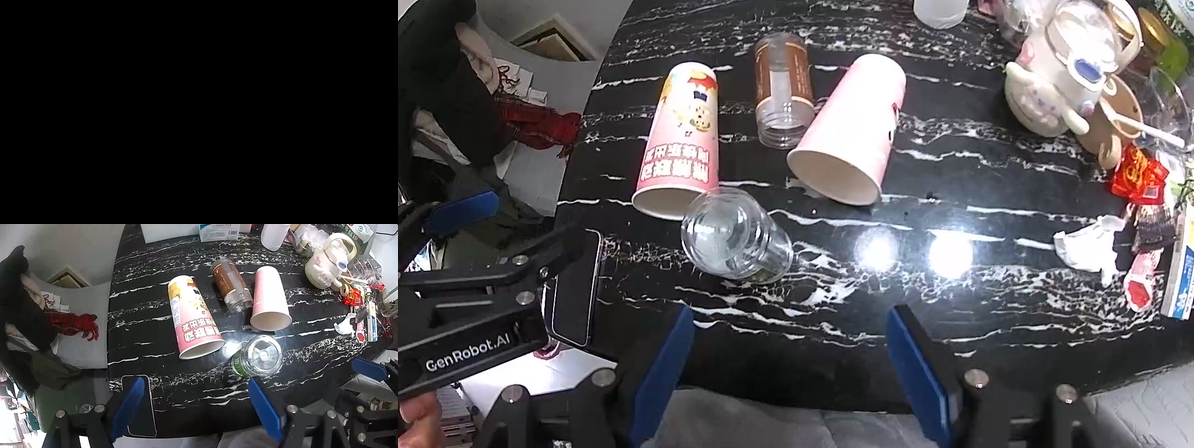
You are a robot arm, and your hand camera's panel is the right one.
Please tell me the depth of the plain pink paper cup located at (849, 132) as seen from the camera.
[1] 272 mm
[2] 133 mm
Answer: 1
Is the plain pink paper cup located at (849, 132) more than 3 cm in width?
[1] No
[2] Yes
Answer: 2
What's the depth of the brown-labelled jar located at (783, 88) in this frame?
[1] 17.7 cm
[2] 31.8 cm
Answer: 2
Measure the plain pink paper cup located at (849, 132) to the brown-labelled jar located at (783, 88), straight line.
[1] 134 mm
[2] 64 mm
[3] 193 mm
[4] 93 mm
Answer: 4
